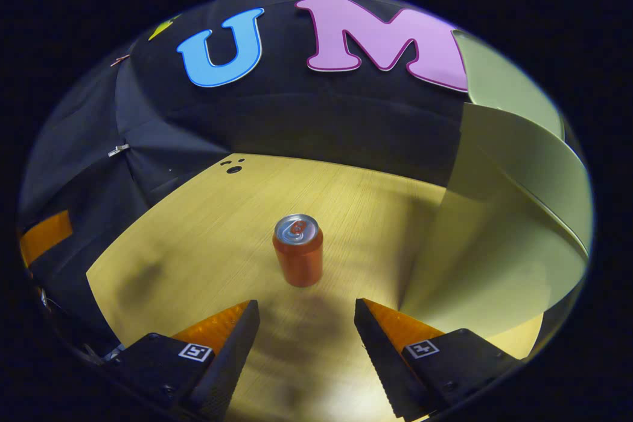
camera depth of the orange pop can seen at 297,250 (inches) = 8.5
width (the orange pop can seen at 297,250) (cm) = 5.5
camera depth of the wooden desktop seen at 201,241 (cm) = 38.2
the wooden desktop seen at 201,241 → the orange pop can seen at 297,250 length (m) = 0.274
